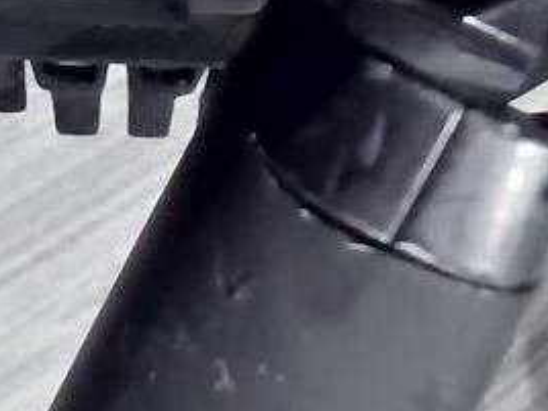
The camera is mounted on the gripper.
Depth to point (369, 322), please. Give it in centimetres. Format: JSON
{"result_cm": 6.7}
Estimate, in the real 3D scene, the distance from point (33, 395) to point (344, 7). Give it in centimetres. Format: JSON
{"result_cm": 63.6}
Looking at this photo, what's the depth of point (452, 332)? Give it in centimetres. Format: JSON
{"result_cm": 6.9}
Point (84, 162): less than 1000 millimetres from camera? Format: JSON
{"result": true}
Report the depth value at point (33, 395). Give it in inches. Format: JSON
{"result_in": 23.7}
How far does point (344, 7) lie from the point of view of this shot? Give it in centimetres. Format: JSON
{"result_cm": 6.5}
